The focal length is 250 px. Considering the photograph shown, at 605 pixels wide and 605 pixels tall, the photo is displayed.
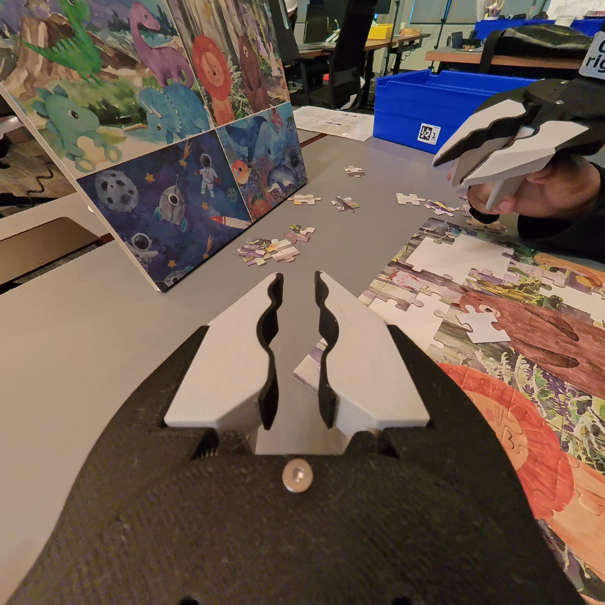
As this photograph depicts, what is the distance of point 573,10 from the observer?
1555 mm

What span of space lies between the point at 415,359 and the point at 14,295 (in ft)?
1.224

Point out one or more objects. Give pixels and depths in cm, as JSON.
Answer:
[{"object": "grey table", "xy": [98, 327], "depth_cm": 23.0}, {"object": "picture board", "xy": [157, 137], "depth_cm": 23.0}, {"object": "partly joined puzzle", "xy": [510, 347], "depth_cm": 21.4}, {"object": "blue bin", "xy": [422, 104], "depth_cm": 48.2}]

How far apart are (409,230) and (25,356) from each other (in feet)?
1.359

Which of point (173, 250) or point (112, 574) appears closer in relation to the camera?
point (112, 574)

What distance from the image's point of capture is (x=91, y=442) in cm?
16.8

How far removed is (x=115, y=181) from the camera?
0.209 m

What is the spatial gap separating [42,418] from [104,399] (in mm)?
39

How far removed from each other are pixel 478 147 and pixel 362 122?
0.565m

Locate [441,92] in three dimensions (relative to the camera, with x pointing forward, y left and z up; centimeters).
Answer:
(44.9, -24.5, 37.1)

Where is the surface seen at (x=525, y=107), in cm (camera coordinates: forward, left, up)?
(21.9, -19.2, 16.8)

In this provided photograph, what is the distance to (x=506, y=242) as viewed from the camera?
1.030 ft

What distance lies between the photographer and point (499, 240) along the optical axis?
1.040 feet

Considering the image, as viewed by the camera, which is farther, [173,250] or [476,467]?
[173,250]

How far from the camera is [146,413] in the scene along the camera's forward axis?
65 mm

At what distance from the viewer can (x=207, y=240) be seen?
28.8 cm

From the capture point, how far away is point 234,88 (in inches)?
11.24

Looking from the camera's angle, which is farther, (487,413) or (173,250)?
(173,250)
